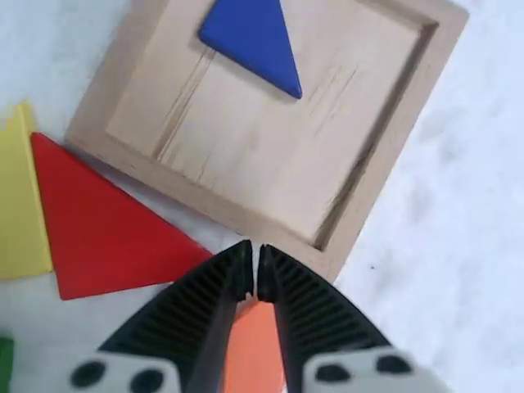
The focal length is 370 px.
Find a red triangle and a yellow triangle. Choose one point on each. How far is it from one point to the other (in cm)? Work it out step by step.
Red triangle: pixel (111, 245), depth ≈ 15.1 cm
Yellow triangle: pixel (24, 246), depth ≈ 14.9 cm
Gap in the image plane ≈ 3.4 cm
Depth gap = 15.1 - 14.9 = 0.2 cm
Distance = sqrt(gap in the image plane^2 + depth gap^2) = sqrt(3.4^2 + 0.2^2) = 3.4 cm
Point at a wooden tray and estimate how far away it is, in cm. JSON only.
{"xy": [290, 172], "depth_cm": 15.4}
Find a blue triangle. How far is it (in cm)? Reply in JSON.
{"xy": [246, 30], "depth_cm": 14.9}
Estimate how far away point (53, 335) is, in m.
0.155
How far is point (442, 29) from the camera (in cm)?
15.3
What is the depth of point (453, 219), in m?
0.158
